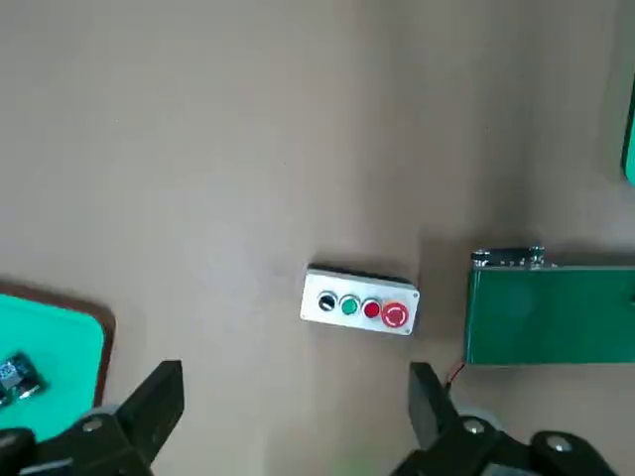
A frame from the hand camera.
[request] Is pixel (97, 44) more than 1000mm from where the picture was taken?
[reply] No
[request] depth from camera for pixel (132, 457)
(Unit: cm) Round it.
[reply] It's about 8cm away.
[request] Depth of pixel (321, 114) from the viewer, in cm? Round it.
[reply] Its depth is about 58cm.
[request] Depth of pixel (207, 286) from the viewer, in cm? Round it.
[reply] Looks like 63cm.
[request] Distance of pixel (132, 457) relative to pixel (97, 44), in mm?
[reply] Best guess: 655mm.
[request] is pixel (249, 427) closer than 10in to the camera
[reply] No
